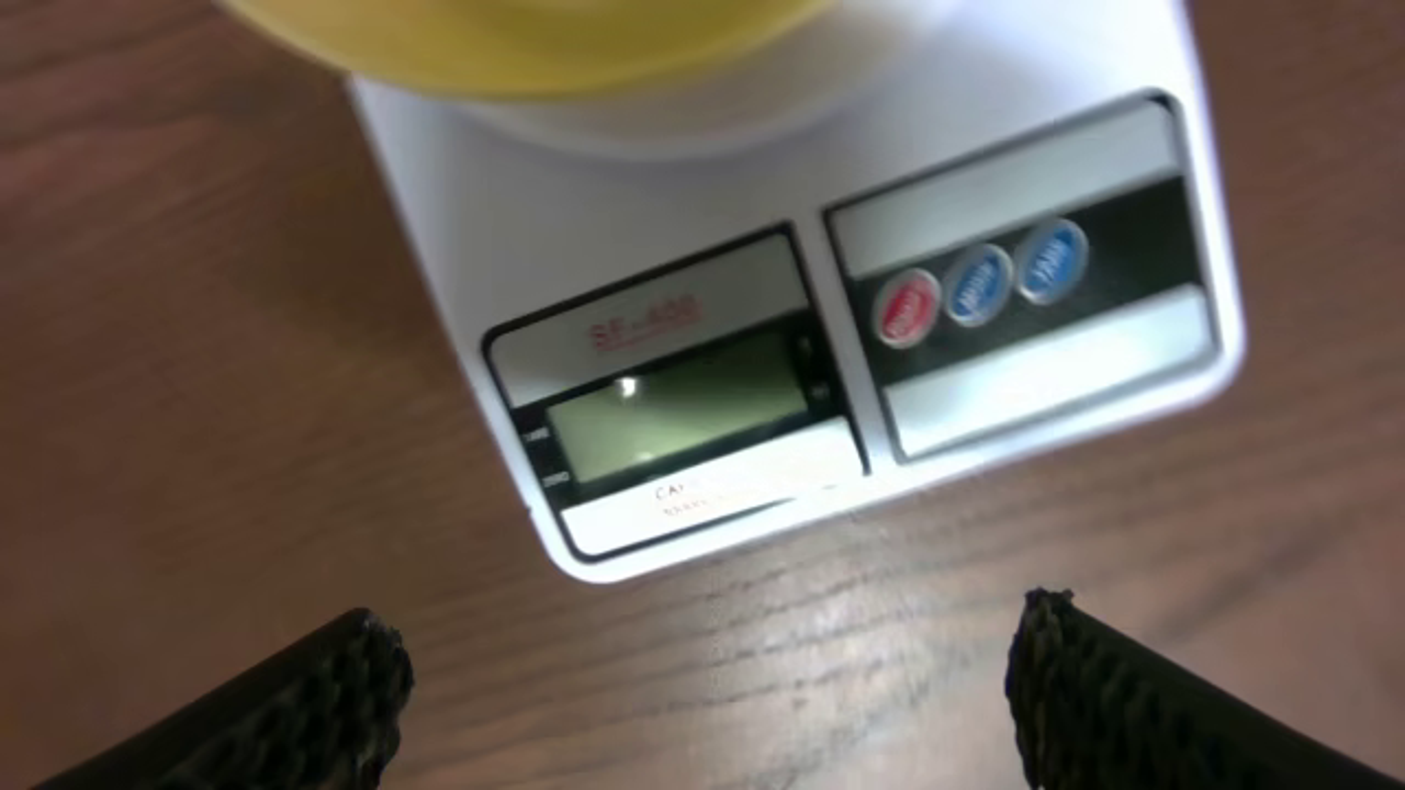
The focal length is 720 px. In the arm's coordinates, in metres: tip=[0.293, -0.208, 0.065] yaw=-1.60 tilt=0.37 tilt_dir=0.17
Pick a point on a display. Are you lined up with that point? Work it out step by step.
Display: pixel (661, 413)
Where the gripper would land: (725, 527)
Error right in the image ~ -0.014 m
Error up in the image ~ 0.026 m
Image right, in the arm's axes = (cos(yaw), sin(yaw)) = (cos(-1.60), sin(-1.60)) = (-0.029, -1.000)
Image up, in the arm's axes = (-sin(yaw), cos(yaw)) = (1.000, -0.029)
Move = error right * image right + error up * image up = -0.014 * (-0.029, -1.000) + 0.026 * (1.000, -0.029) = (0.026, 0.013) m
New position = tip + move = (0.293, -0.208) + (0.026, 0.013) = (0.319, -0.195) m
Length of the move = sqrt(0.026**2 + 0.013**2) = 0.029 m
Lined up (within 0.02 m)? 0.029 >= 0.02, so no
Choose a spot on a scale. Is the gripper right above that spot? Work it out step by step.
Scale: pixel (787, 325)
Where the gripper would land: (725, 527)
Error right in the image ~ 0.012 m
Error up in the image ~ 0.043 m
Image right, in the arm's axes = (cos(yaw), sin(yaw)) = (cos(-1.60), sin(-1.60)) = (-0.029, -1.000)
Image up, in the arm's axes = (-sin(yaw), cos(yaw)) = (1.000, -0.029)
Move = error right * image right + error up * image up = 0.012 * (-0.029, -1.000) + 0.043 * (1.000, -0.029) = (0.043, -0.013) m
New position = tip + move = (0.293, -0.208) + (0.043, -0.013) = (0.336, -0.221) m
Length of the move = sqrt(0.043**2 + (-0.013)**2) = 0.045 m
Lined up (within 0.02 m)? 0.045 >= 0.02, so no
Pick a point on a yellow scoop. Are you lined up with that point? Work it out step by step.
Yellow scoop: pixel (363, 42)
Where the gripper would land: (725, 527)
Error right in the image ~ -0.042 m
Error up in the image ~ 0.078 m
Image right, in the arm's axes = (cos(yaw), sin(yaw)) = (cos(-1.60), sin(-1.60)) = (-0.029, -1.000)
Image up, in the arm's axes = (-sin(yaw), cos(yaw)) = (1.000, -0.029)
Move = error right * image right + error up * image up = -0.042 * (-0.029, -1.000) + 0.078 * (1.000, -0.029) = (0.079, 0.040) m
New position = tip + move = (0.293, -0.208) + (0.079, 0.040) = (0.372, -0.168) m
Length of the move = sqrt(0.079**2 + 0.040**2) = 0.089 m
Lined up (within 0.02 m)? 0.089 >= 0.02, so no
